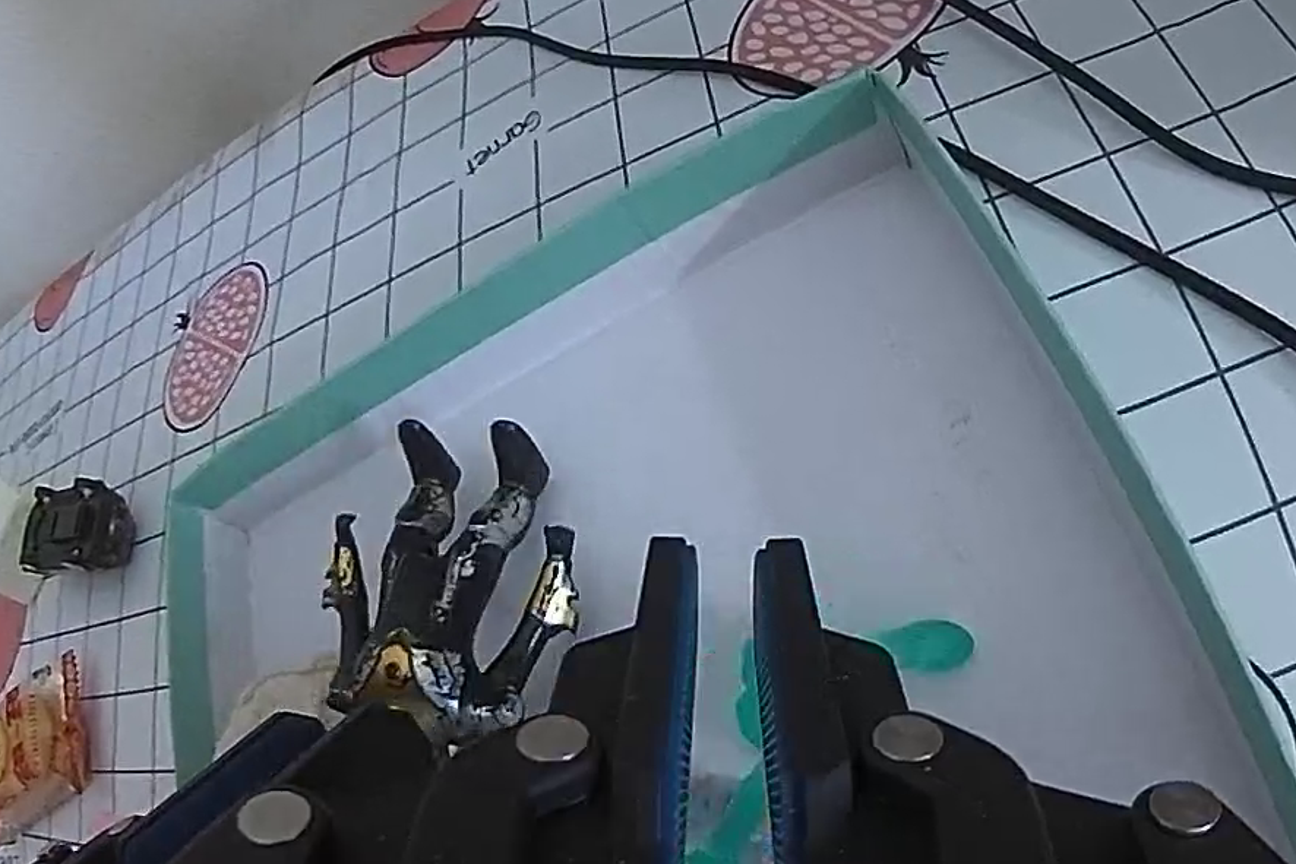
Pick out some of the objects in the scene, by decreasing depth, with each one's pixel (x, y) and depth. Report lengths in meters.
1. small black plastic object: [85, 525], 0.264 m
2. black action figure: [413, 655], 0.161 m

